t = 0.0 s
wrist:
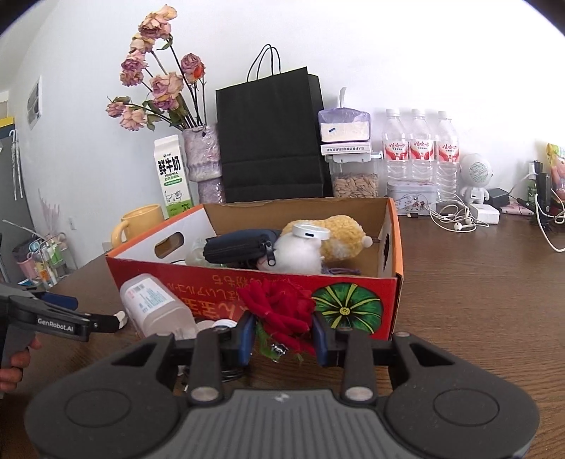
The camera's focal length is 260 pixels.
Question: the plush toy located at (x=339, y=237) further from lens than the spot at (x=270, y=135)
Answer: No

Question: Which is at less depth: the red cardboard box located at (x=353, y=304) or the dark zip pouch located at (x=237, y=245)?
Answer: The red cardboard box

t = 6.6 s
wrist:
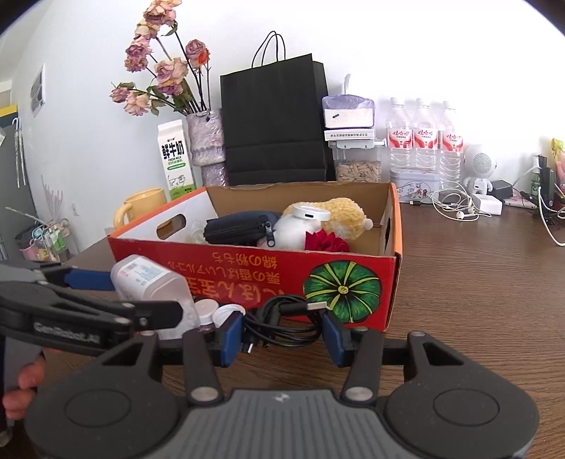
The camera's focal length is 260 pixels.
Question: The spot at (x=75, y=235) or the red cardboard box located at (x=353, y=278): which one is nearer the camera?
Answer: The red cardboard box located at (x=353, y=278)

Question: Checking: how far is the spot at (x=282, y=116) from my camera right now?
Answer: 0.522 metres

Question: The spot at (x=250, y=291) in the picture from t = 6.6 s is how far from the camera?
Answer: 0.221 metres

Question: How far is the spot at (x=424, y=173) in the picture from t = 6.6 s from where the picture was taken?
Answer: 0.452 metres

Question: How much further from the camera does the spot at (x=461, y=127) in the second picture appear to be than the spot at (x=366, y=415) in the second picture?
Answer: 0.390 metres

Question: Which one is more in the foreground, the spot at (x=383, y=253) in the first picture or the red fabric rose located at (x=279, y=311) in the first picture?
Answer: The red fabric rose located at (x=279, y=311) in the first picture

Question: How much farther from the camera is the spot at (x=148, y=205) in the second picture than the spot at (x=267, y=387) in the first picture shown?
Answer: 0.298 metres

